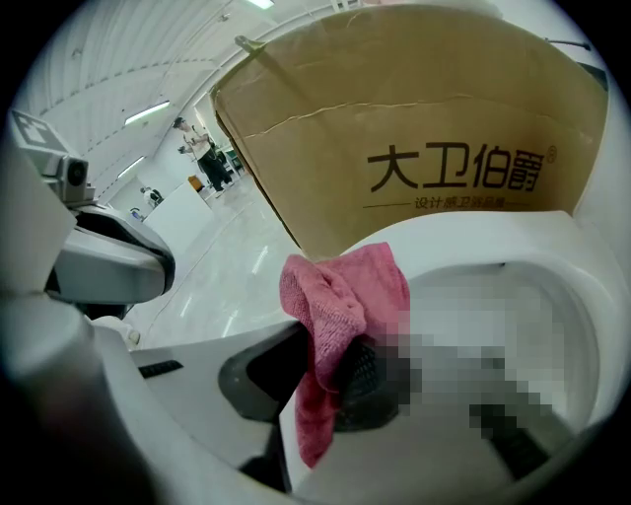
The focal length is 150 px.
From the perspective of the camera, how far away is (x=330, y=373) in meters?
0.08

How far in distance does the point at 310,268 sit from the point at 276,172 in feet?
0.79

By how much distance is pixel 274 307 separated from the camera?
0.63 metres

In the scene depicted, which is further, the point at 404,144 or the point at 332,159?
the point at 332,159

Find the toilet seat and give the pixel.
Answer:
(493,255)

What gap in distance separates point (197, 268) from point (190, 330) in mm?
585

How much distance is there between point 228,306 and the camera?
0.71 m

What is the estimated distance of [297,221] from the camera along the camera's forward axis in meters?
0.36

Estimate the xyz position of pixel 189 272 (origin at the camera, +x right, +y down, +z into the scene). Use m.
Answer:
(-1.169, 0.223, 1.095)

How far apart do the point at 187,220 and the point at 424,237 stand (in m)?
2.23

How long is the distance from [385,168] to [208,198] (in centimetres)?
358.0

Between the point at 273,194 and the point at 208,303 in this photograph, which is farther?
the point at 208,303

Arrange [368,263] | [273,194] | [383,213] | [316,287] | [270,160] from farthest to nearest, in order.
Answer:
1. [273,194]
2. [383,213]
3. [270,160]
4. [368,263]
5. [316,287]

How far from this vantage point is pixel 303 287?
9.8cm

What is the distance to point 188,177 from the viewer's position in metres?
2.45

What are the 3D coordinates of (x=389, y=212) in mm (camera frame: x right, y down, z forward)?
(139, -70, 273)

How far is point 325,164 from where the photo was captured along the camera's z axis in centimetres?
23.3

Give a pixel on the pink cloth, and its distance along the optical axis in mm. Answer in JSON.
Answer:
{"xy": [345, 291], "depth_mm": 99}

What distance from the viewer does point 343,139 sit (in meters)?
0.20
